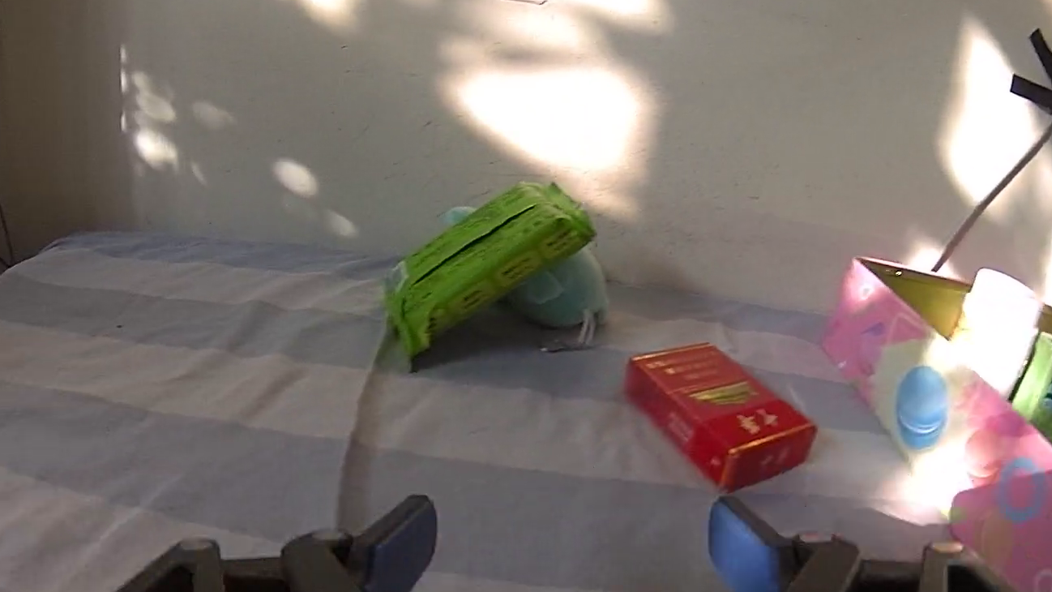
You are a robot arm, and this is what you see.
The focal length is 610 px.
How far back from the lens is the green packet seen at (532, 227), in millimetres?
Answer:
Looks like 304 millimetres.
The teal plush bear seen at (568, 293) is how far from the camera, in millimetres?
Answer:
Roughly 343 millimetres.
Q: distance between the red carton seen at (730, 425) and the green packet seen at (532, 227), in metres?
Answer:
roughly 0.139 metres
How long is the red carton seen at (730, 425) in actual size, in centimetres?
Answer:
Probably 9.2 centimetres.
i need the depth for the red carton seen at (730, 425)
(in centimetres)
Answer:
That's 26.2 centimetres.
